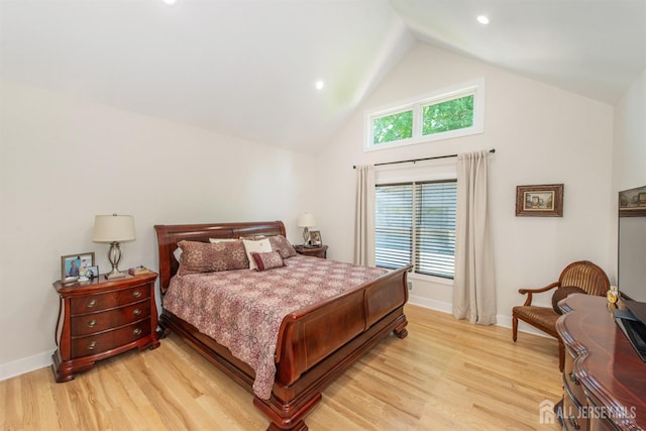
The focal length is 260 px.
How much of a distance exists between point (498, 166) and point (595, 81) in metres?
1.15

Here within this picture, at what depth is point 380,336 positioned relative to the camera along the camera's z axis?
108 inches

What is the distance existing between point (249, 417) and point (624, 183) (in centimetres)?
371

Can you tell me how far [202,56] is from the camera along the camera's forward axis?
271cm

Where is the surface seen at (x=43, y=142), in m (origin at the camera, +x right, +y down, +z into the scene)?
(-2.63, -0.68, 2.48)

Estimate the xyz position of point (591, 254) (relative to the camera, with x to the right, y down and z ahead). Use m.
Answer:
(2.92, 0.43, 2.86)

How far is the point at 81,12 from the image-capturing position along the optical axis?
2.04m

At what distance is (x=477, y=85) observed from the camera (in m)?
3.52

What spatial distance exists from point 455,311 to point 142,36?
4655mm

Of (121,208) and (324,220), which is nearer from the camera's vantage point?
(121,208)

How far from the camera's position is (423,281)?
406cm

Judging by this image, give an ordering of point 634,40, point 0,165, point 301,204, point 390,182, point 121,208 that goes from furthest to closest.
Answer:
point 301,204, point 390,182, point 121,208, point 0,165, point 634,40

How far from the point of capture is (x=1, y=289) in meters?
2.29

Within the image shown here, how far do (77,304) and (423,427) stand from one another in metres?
2.97

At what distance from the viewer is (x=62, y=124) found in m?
2.58

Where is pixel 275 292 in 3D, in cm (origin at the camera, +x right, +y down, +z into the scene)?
(-43, 69, 236)

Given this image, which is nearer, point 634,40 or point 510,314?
point 634,40

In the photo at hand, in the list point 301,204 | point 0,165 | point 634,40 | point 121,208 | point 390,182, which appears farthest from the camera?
point 301,204

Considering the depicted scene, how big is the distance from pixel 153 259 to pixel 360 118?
12.7ft

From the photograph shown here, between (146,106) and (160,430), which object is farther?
(146,106)

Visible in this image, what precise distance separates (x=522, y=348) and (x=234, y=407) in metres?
2.92

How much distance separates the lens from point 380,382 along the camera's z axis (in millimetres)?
2281

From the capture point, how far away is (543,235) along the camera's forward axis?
10.2ft
